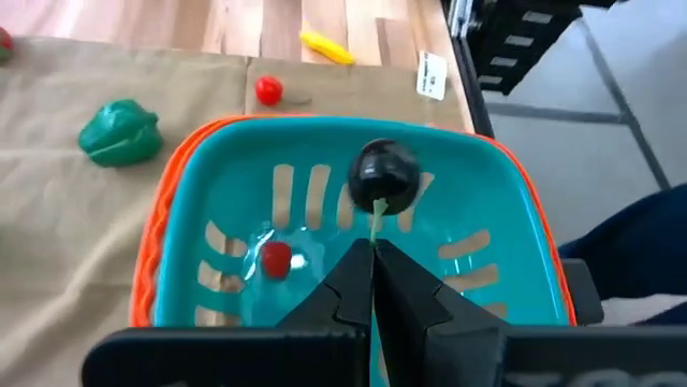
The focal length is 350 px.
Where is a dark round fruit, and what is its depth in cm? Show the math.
Pixel: (383, 171)
Endpoints: (357, 205), (411, 152)
Size in the image = √((411 - 357)² + (205 - 152)²) = 76 px
Real size ≈ 2.4 cm
Distance from the camera = focal length × real size / size in the image = 350 × 2.4 / 76 = 11.1 cm
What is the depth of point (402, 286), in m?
0.073
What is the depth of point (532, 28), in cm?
53.6
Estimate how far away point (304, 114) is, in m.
0.332
